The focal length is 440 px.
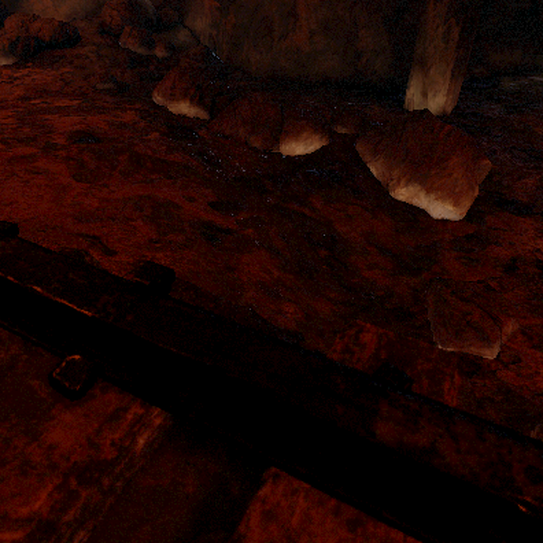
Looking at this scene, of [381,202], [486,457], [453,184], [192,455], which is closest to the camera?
[486,457]

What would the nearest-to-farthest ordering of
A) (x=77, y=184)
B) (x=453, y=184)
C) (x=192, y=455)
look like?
(x=192, y=455) → (x=77, y=184) → (x=453, y=184)

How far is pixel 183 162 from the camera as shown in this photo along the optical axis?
135 cm

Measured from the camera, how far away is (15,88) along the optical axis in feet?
7.06

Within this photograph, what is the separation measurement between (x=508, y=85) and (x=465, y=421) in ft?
7.33

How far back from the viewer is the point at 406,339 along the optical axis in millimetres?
723

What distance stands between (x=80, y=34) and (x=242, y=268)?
8.38 feet

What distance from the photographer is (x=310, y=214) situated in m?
1.33

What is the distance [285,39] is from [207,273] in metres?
1.98

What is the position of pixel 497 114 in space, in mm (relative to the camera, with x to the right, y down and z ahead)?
(976, -679, 1928)

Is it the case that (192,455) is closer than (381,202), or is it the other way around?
(192,455)

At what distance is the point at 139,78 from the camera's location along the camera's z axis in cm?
248

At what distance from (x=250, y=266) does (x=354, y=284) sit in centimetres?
29

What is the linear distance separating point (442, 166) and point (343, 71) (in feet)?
4.24

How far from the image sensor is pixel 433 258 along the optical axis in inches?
49.8

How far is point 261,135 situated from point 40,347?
1.08 metres

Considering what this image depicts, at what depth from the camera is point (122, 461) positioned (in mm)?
599

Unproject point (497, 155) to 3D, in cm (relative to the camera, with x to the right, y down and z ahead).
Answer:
(83, -43, 164)

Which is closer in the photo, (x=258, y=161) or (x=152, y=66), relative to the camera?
(x=258, y=161)

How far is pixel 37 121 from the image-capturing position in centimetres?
148

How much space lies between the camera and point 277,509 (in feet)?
1.69

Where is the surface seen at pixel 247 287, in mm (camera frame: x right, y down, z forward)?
(-55, 37, 1010)

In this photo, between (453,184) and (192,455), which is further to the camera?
(453,184)
